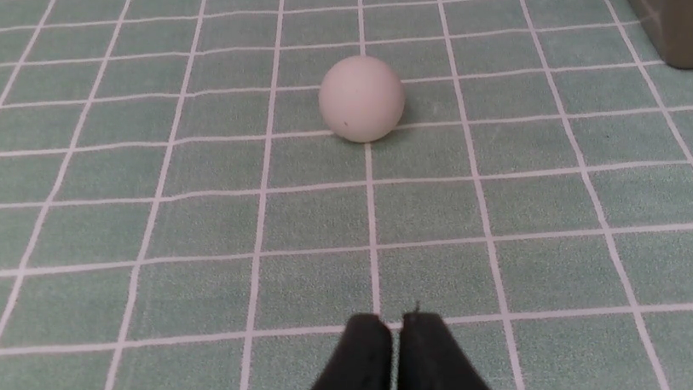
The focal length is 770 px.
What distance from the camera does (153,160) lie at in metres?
0.36

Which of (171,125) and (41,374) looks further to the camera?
(171,125)

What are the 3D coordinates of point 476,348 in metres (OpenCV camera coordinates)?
(0.047, 0.056, 0.280)

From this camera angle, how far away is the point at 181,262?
31.7 centimetres

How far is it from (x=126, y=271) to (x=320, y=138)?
4.38 inches

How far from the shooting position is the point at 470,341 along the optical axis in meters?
0.28

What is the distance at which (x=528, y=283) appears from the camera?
0.986ft

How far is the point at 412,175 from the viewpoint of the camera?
0.35m

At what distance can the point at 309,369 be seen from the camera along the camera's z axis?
276 millimetres

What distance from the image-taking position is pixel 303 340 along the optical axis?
28.5 centimetres

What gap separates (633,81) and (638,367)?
180 mm

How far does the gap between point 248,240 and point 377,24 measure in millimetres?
181

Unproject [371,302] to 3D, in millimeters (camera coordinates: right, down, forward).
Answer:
(10, 41, 297)

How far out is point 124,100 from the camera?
0.40 m

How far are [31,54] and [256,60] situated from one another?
12.7 cm

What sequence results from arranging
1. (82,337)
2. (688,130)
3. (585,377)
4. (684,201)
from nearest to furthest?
(585,377) < (82,337) < (684,201) < (688,130)

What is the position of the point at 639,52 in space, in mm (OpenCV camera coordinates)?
(160, -78, 414)

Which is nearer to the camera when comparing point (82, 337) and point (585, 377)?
point (585, 377)

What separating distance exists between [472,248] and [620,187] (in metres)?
0.08

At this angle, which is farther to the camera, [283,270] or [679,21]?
[679,21]

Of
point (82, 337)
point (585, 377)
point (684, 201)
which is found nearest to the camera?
point (585, 377)

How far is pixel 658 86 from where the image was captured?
391 millimetres

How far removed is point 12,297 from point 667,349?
248mm
